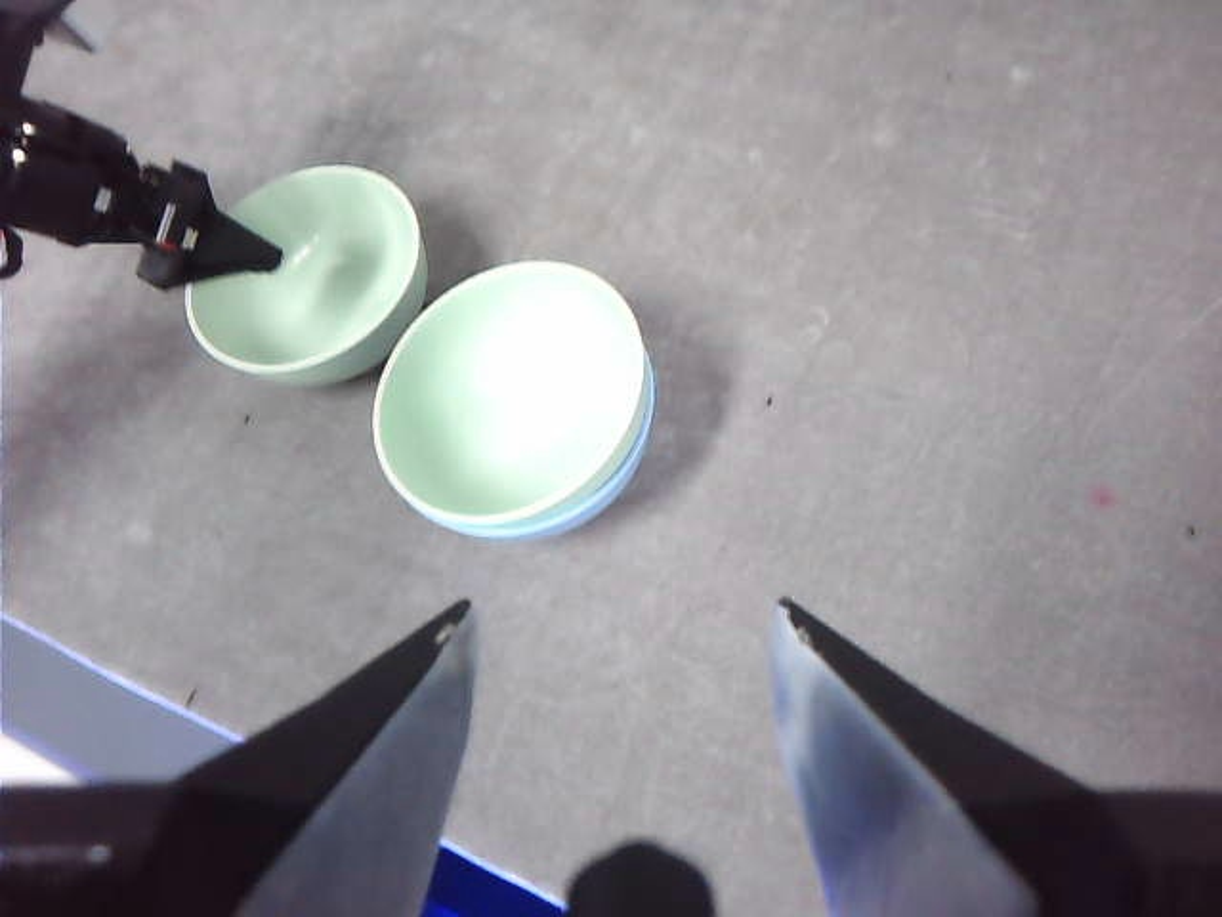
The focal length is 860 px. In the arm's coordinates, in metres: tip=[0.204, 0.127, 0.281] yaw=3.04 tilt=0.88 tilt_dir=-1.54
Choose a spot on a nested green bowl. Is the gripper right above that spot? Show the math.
Nested green bowl: pixel (506, 392)
Where the gripper would land: (717, 818)
Offset right in the image ≈ -0.101 m
Offset up in the image ≈ 0.204 m
Image right, in the arm's axes = (cos(yaw), sin(yaw)) = (cos(3.04), sin(3.04)) = (-0.995, 0.101)
Image up, in the arm's axes = (-sin(yaw), cos(yaw)) = (-0.101, -0.995)
Move = offset right * image right + offset up * image up = -0.101 * (-0.995, 0.101) + 0.204 * (-0.101, -0.995) = (0.080, -0.213) m
Goal = tip + move = (0.204, 0.127) + (0.080, -0.213) = (0.284, -0.086) m
Length of the move = sqrt(0.080^2 + (-0.213)^2) = 0.228 m
Lined up (within 0.02 m)? 0.228 >= 0.02, so no
